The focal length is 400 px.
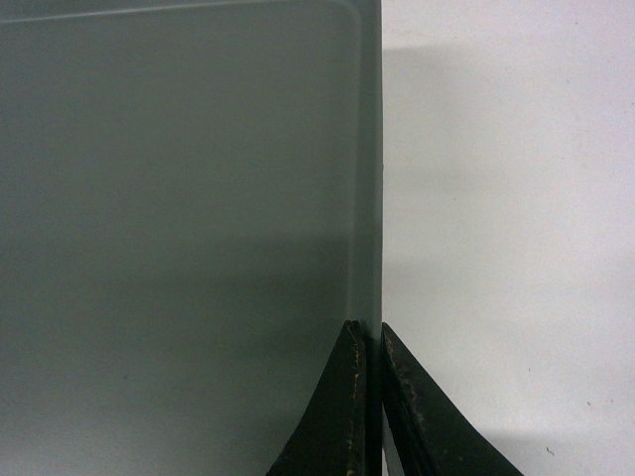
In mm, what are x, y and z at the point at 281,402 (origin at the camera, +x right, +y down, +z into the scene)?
(-12, 42, 106)

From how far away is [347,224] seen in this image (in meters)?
0.13

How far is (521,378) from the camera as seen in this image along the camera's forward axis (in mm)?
175

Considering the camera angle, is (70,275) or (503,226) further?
(503,226)

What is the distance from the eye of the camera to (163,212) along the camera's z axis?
0.13m

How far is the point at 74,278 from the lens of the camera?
12.6 cm

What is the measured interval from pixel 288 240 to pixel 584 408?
0.484ft

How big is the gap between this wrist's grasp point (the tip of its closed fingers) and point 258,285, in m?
0.04

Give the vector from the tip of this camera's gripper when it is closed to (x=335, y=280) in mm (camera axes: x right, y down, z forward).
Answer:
(-6, -12, 19)

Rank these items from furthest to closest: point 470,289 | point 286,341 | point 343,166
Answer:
point 470,289
point 343,166
point 286,341

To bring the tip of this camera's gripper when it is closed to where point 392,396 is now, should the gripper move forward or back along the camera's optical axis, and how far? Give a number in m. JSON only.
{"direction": "back", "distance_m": 0.024}

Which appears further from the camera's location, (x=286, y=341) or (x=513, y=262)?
(x=513, y=262)

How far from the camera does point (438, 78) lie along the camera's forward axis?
24.8 cm

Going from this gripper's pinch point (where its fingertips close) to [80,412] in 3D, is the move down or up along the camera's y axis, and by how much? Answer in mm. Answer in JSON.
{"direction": "down", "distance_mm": 24}

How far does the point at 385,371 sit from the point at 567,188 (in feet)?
0.58

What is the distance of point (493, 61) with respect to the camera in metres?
0.25

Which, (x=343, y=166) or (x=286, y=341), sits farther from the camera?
(x=343, y=166)

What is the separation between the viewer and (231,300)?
0.12 metres

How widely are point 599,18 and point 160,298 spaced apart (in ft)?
0.97

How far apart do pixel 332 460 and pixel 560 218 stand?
0.19m

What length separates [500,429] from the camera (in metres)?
0.17

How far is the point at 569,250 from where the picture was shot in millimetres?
194

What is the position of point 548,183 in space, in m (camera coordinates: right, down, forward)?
(0.118, -0.032, 0.210)

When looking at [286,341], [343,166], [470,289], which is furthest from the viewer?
[470,289]

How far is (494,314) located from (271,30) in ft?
0.53

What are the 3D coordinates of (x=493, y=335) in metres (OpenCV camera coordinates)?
(0.079, 0.043, 0.185)
